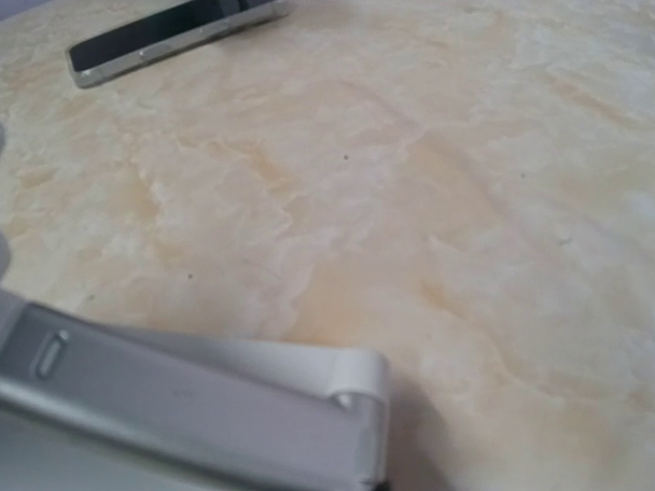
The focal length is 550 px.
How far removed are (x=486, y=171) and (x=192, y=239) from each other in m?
0.111

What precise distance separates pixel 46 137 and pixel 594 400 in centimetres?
28.2

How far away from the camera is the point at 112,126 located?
27.1 cm

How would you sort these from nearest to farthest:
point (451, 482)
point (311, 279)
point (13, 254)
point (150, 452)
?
point (150, 452) → point (451, 482) → point (311, 279) → point (13, 254)

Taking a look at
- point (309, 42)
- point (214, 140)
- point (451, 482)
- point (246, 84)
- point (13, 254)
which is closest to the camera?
point (451, 482)

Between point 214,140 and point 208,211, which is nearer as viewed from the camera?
point 208,211

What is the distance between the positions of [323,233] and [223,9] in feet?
0.760

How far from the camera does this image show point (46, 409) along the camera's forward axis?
0.320ft

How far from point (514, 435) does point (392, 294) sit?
0.056m

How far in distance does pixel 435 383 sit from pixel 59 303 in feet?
0.425

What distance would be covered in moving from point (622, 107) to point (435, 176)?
0.098m

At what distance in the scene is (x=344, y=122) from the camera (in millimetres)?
239

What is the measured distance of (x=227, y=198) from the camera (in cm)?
21.0

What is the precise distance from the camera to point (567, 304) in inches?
5.95

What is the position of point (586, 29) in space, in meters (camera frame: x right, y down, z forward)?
(0.147, -0.122, 0.283)

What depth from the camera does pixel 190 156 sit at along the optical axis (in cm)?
23.7

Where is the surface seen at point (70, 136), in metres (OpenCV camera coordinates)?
(-0.136, -0.058, 0.271)

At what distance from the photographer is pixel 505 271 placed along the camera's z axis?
163 mm

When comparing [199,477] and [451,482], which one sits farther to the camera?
[451,482]

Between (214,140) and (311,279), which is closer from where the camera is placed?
(311,279)

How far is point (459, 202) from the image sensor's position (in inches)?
7.46

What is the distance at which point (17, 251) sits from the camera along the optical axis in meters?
0.205

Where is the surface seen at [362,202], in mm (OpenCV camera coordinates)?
(13, -15, 197)
